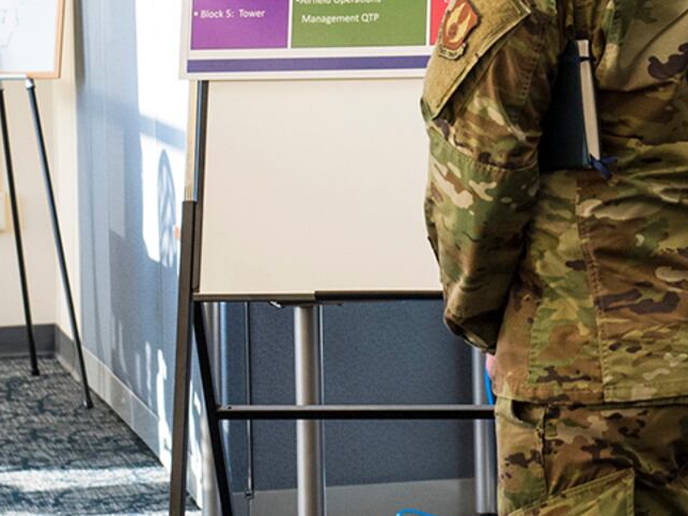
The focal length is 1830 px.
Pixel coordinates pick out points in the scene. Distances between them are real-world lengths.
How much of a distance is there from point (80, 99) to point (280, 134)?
2.77 meters

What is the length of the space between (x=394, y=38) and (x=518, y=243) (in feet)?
3.67

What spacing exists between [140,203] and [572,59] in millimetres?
3074

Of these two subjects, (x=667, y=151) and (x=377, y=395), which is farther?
(x=377, y=395)

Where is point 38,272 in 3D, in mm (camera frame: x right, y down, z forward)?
(-1021, 51, 6108)

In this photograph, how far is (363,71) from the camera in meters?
2.96

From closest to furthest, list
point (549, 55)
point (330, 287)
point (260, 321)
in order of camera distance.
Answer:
1. point (549, 55)
2. point (330, 287)
3. point (260, 321)

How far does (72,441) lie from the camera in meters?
5.00

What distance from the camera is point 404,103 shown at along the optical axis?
2.96 metres

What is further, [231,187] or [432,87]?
[231,187]

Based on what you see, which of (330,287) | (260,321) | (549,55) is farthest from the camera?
(260,321)

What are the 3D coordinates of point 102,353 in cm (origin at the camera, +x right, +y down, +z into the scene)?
(-72, 28, 545)

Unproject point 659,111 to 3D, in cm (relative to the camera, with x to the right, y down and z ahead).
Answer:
(31, -15, 184)

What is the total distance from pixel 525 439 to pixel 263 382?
7.18ft

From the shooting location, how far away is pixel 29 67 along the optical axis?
5.23 m

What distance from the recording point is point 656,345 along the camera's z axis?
185 cm

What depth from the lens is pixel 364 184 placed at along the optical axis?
293cm

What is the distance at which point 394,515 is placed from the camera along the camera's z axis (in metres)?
4.15

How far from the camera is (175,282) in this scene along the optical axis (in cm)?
447

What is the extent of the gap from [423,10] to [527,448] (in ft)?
3.95

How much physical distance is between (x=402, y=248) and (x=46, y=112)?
339cm

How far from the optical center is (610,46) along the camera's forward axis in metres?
1.81
